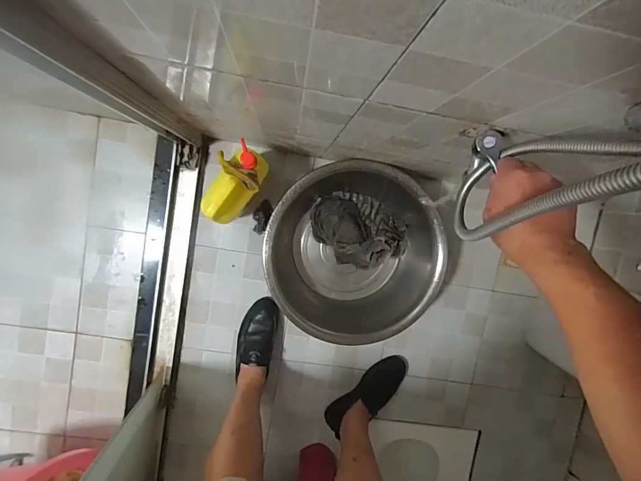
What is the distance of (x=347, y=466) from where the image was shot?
0.856 m

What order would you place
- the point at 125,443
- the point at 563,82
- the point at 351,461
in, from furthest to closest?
the point at 351,461, the point at 125,443, the point at 563,82

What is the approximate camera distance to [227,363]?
3.423 ft

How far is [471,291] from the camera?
4.015ft

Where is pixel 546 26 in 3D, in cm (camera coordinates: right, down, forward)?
(14.2, -13.5, 23.2)

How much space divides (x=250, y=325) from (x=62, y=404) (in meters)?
0.550

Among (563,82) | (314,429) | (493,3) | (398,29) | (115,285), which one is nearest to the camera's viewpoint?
(493,3)

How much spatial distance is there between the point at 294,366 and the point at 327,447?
256 mm

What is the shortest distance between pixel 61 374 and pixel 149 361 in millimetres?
243

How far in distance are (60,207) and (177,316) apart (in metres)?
0.443

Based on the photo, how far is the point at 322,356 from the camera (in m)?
1.090

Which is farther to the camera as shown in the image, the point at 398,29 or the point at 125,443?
the point at 125,443

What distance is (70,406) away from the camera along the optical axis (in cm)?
98.0

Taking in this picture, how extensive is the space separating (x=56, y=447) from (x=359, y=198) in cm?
107.5

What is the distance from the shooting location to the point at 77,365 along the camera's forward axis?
976 mm

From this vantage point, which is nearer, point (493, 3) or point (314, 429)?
point (493, 3)

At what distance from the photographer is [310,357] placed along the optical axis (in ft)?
3.568

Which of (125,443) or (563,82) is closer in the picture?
(563,82)

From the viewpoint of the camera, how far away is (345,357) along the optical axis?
1091mm

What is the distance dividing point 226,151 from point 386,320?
652 mm

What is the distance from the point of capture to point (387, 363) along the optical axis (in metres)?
1.097

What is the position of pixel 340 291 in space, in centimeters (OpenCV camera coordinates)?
(5.5, 14.9, 105.2)

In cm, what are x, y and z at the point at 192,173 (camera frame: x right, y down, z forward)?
(-33.5, -17.4, 93.7)
